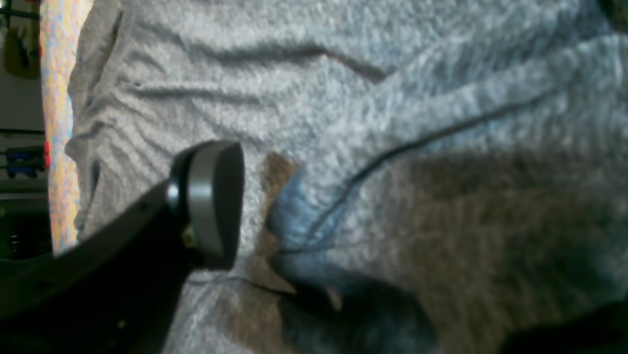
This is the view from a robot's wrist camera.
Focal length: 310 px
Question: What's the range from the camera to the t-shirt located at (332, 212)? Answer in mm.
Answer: The depth is 105 mm.

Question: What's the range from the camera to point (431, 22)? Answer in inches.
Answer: It's about 3.9 in away.

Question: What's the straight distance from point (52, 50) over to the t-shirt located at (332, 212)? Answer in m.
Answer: It's about 0.875 m.

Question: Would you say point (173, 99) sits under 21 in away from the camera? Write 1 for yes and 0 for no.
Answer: 1

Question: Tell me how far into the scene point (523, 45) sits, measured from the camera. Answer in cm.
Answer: Its depth is about 7.9 cm.

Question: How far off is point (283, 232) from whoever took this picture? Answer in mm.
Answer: Somewhere near 117 mm.

